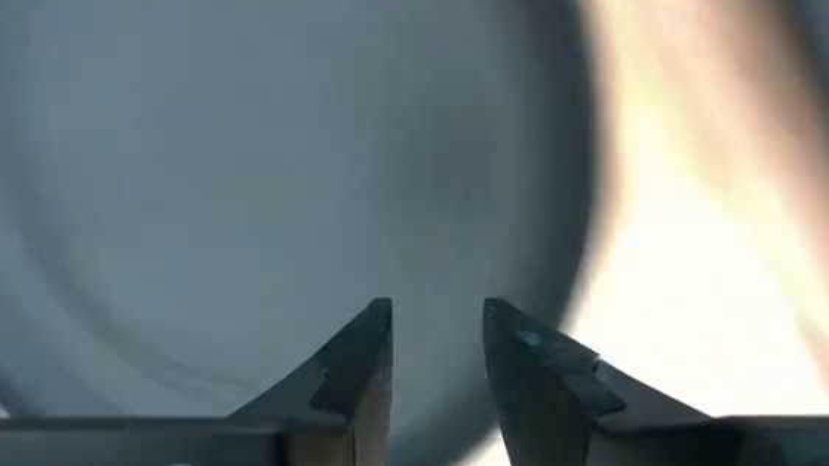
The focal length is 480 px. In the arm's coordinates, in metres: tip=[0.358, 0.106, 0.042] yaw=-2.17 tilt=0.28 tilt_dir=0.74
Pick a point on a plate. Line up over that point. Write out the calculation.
Plate: pixel (224, 156)
Spot straight below the gripper: (473, 249)
Error right in the picture ≈ -0.086 m
Error up in the picture ≈ 0.026 m
Picture right, in the arm's axes = (cos(yaw), sin(yaw)) = (cos(-2.17), sin(-2.17)) = (-0.564, -0.826)
Picture up, in the arm's axes = (-sin(yaw), cos(yaw)) = (0.826, -0.564)
Move = error right · picture right + error up · picture up = -0.086 · (-0.564, -0.826) + 0.026 · (0.826, -0.564) = (0.070, 0.056) m
New position = tip + move = (0.358, 0.106) + (0.070, 0.056) = (0.428, 0.162) m
Distance to move = √(0.070² + 0.056²) = 0.090 m
Lined up already (within 0.02 m)? 0.090 ≥ 0.02, so no
